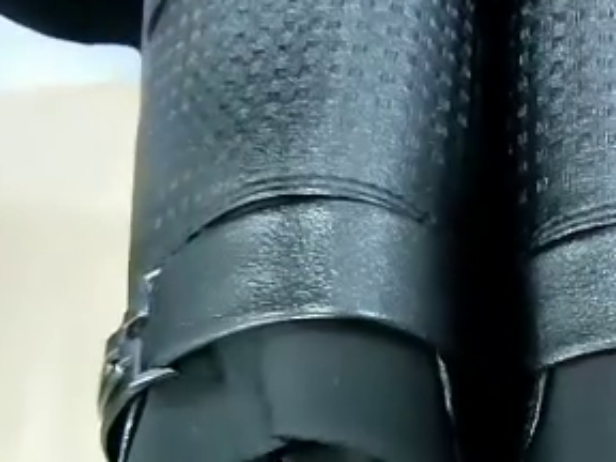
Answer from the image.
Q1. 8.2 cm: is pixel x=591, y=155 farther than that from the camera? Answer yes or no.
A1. Yes

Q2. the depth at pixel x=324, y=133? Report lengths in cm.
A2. Estimated at 13.4 cm.

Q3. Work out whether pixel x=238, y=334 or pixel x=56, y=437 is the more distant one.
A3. I'd go with pixel x=56, y=437.

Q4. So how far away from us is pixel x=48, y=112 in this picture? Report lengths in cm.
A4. 35.4 cm.

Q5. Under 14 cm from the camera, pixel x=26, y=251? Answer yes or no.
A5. No

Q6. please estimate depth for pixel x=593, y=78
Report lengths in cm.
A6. The depth is 13.0 cm.

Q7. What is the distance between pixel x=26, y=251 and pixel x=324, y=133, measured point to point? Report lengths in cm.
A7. It comes to 24.4 cm.

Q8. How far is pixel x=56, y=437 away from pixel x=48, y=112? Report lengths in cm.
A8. It's about 14.8 cm.

